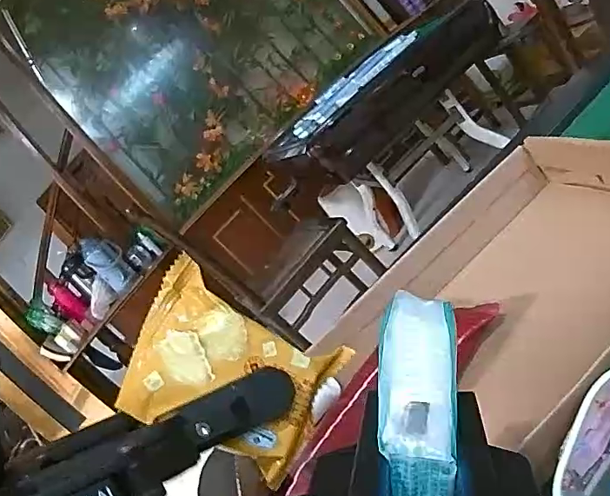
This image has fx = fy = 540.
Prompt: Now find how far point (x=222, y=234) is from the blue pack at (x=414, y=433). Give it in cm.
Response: About 299.5 centimetres.

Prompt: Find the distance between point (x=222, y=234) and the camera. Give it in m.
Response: Looks like 3.045 metres.

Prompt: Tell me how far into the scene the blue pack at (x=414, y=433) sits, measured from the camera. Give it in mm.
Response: Maybe 93 millimetres.

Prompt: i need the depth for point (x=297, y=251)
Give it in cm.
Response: About 198.1 centimetres.

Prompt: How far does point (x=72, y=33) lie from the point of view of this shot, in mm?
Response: Maybe 2790 millimetres.

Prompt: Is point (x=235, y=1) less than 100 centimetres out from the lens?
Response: No.

